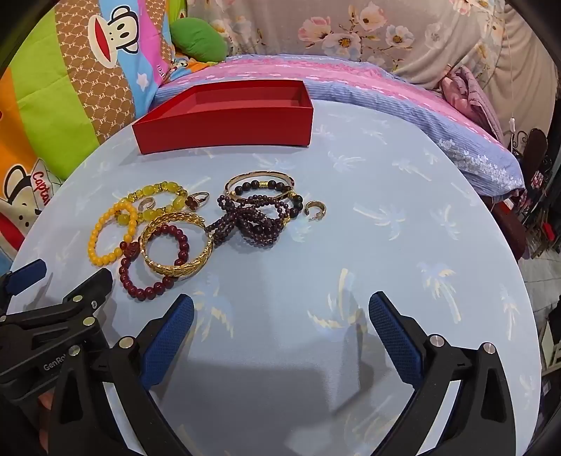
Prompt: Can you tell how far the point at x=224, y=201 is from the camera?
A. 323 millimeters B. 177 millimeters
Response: B.

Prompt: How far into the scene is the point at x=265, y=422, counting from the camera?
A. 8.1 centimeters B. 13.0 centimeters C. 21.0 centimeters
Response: A.

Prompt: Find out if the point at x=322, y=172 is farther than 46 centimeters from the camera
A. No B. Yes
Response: A.

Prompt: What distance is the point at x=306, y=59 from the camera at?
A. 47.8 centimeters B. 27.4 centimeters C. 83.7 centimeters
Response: C.

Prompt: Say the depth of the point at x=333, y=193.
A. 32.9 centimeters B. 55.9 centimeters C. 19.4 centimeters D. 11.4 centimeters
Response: C.

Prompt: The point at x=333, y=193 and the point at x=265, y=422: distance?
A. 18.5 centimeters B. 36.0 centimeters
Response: A.

